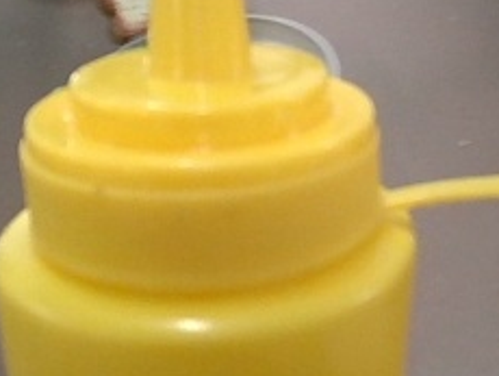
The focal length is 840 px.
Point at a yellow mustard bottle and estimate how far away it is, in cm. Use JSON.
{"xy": [202, 270], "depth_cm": 7.1}
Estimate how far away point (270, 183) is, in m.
0.072
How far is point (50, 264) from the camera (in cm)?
7.6
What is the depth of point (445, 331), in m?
0.404
